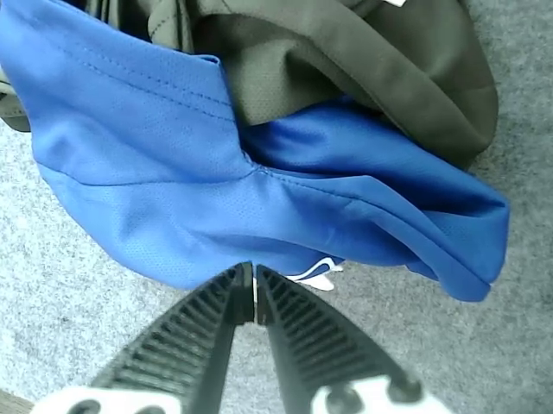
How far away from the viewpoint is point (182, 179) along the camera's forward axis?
0.164 meters

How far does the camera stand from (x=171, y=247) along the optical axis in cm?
17.8

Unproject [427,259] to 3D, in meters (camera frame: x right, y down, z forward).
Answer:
(0.062, 0.021, 0.159)

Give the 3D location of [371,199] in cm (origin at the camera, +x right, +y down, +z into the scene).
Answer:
(3.9, -0.3, 15.5)

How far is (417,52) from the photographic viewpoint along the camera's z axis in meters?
0.175

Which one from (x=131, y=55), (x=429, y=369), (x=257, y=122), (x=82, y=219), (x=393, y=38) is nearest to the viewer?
(x=131, y=55)

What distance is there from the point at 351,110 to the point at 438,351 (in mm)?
167

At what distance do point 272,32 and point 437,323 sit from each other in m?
0.197

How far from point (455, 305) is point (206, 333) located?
195 mm

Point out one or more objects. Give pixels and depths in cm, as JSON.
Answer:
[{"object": "small white tag", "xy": [314, 275], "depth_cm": 18.6}, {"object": "olive shirt", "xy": [362, 61], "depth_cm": 14.6}, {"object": "blue shirt", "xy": [173, 172], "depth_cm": 16.3}]

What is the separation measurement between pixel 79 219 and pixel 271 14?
0.136 m

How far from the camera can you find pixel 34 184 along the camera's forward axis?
0.287m

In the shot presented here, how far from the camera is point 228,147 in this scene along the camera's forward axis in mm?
147

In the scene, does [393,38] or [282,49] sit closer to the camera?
[282,49]

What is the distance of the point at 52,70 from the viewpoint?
0.147m

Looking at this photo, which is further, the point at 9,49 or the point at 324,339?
the point at 9,49

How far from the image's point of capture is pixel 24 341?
0.302 metres

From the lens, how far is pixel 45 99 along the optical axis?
0.561 feet
